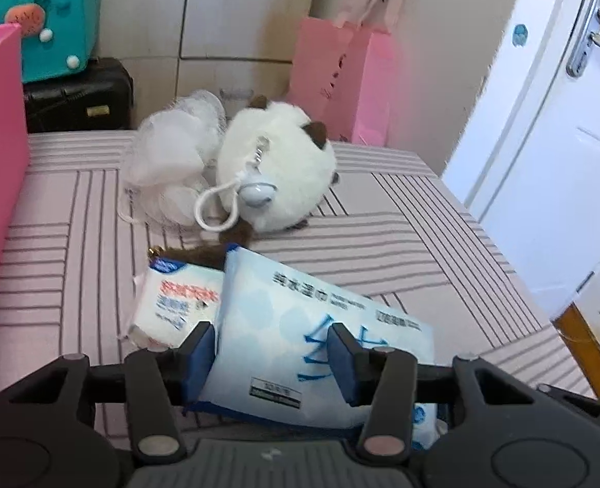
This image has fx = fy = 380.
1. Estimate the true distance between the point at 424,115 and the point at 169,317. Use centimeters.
About 60.2 centimeters
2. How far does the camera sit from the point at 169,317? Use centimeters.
About 16.0 centimeters
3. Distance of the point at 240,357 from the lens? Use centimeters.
About 13.8 centimeters
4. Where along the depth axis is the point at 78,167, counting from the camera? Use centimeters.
About 25.1 centimeters
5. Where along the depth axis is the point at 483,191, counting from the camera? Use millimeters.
About 650 millimeters
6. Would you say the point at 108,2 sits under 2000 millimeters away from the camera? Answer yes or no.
Yes
